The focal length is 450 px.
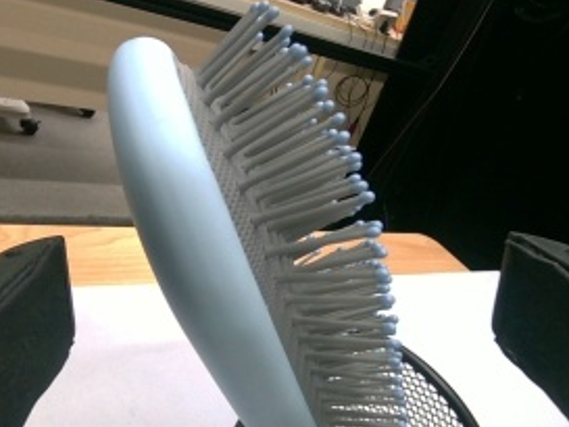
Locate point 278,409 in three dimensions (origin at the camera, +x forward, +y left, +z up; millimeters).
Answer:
(84, 1, -37)

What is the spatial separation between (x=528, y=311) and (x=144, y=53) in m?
0.083

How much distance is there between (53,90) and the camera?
1187 millimetres

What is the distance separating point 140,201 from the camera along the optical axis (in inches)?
2.54

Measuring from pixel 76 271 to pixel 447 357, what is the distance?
0.298 metres

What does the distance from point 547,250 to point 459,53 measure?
1.318 meters

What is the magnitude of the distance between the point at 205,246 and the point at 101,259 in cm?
31.1

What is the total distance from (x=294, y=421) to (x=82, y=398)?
18.1cm

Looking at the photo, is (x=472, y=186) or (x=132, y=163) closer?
(x=132, y=163)

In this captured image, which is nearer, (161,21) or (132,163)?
(132,163)

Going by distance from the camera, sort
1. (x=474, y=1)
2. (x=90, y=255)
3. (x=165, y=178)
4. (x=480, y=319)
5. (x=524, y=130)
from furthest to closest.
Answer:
1. (x=524, y=130)
2. (x=474, y=1)
3. (x=480, y=319)
4. (x=90, y=255)
5. (x=165, y=178)

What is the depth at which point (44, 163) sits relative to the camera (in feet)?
4.960

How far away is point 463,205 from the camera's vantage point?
4.860 feet

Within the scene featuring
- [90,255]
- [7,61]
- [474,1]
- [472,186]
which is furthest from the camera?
[472,186]

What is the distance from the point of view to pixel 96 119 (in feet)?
6.402

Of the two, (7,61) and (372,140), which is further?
(372,140)

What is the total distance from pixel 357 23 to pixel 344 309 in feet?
5.313

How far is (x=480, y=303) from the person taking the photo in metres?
0.469

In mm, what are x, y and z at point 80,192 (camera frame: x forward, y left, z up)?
(1452, 685, 70)

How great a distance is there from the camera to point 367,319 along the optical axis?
2.99 inches

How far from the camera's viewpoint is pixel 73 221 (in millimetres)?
1314

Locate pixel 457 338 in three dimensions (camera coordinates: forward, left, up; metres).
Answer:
(0.401, -0.147, -0.107)

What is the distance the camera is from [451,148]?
1.439 metres
